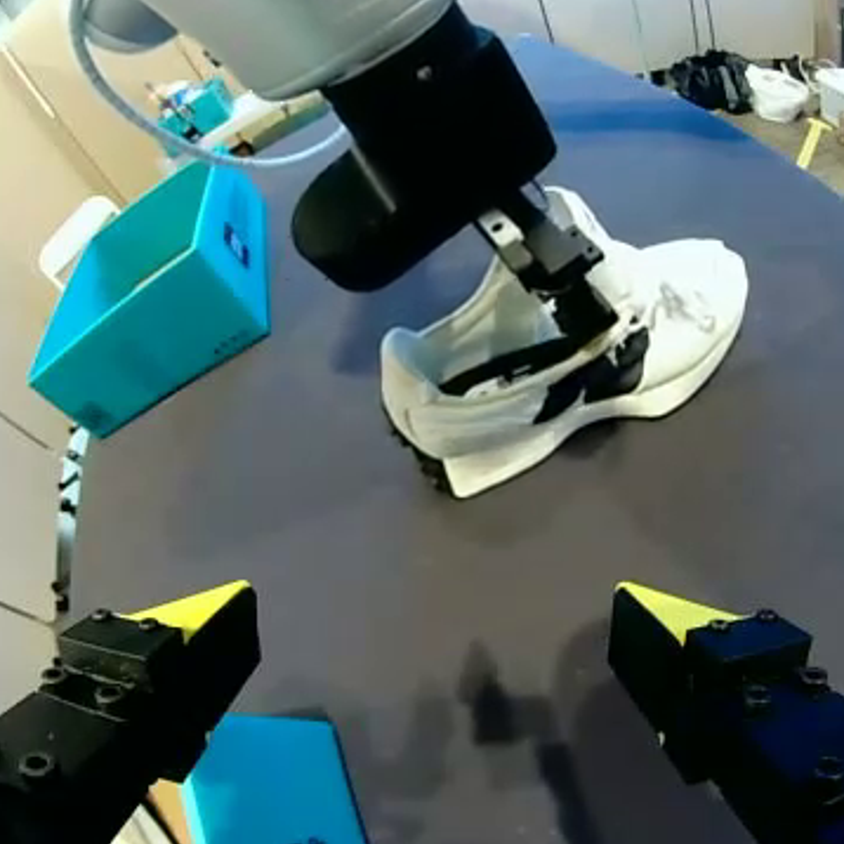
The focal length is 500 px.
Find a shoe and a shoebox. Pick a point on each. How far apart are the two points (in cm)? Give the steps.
Shoe: at (517, 397), depth: about 29.3 cm
Shoebox: at (166, 295), depth: about 45.6 cm
Offset in the image plane: about 34.6 cm
Depth offset = 45.6 - 29.3 = 16.3 cm
Distance = sqrt(offset in the image plane^2 + depth offset^2) = sqrt(34.6^2 + 16.3^2) = 38.2 cm
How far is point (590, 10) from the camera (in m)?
1.707
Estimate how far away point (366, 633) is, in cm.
31.7
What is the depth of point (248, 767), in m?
0.193
